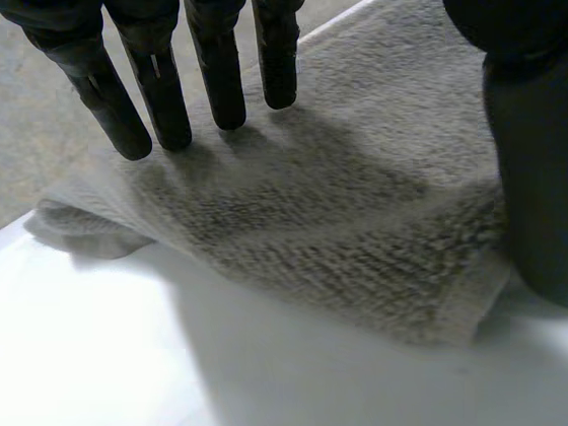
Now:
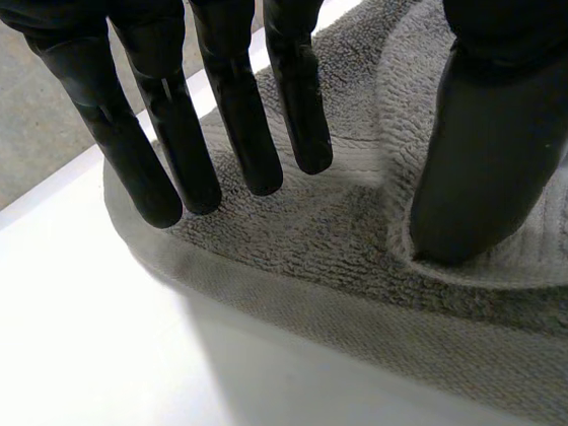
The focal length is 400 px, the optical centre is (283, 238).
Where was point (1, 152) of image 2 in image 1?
out of view
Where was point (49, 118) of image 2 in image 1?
[5, 165]
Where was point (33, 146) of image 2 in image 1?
out of view
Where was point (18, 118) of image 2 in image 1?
out of view
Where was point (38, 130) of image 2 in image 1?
out of view
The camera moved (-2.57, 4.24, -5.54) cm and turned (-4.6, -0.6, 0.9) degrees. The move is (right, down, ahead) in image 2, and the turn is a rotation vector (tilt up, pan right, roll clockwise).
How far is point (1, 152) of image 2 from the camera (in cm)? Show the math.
Same point in image 1: out of view, so can't triangulate
Depth ≈ 57.1 cm
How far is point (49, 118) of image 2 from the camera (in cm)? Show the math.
Same point in image 1: (5, 165)
Lens distortion: small
With the camera's turn undone = (5, 165) rotated by (4.6, 0.6, -0.9) degrees = (5, 136)
Shift in x = 5 − 49 = -44 px
Pixels from centre = 5 − 283 = -278 px
Depth = (focal length × move right − pixels from centre × move ahead) ÷ shift = (400 × (-2.57) − (-278) × (-5.54)) ÷ (-44) = (-1028 − 1540.12) ÷ (-44) = -2568.12 ÷ (-44) = 58.4 cm
